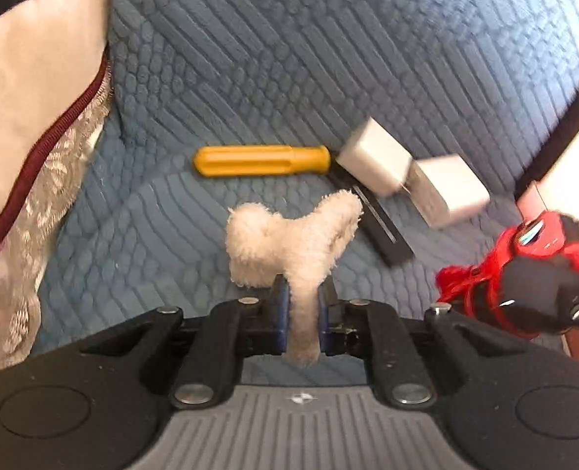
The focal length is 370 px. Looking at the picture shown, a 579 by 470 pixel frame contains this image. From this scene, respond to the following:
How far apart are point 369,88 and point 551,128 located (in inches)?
6.73

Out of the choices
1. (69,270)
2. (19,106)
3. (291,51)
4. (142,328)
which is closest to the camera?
(142,328)

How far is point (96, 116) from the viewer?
0.22 metres

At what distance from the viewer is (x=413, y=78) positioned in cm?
23.6

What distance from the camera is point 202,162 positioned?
0.774 feet

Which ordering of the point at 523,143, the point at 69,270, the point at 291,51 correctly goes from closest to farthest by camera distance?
1. the point at 69,270
2. the point at 291,51
3. the point at 523,143

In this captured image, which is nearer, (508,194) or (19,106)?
(19,106)

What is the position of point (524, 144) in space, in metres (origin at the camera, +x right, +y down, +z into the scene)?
(0.204, -0.075, 0.267)

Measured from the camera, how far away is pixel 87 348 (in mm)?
74

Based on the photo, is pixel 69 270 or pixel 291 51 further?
pixel 291 51

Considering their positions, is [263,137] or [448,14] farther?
[263,137]

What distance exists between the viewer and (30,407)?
0.05 m

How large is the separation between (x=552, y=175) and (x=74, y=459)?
14.09 inches

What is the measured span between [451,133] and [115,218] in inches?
9.95

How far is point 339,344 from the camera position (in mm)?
100

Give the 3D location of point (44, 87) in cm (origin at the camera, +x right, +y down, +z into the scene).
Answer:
(-12.9, -7.2, 14.9)

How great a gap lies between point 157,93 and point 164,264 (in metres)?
0.12

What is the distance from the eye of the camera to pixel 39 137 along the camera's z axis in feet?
0.51

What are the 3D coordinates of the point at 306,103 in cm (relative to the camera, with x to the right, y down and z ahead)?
(1.2, -9.4, 25.1)

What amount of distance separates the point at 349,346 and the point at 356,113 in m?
0.20

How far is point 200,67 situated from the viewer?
0.748 feet

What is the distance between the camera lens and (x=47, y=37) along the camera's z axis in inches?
5.47

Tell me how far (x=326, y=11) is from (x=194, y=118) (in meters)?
0.12
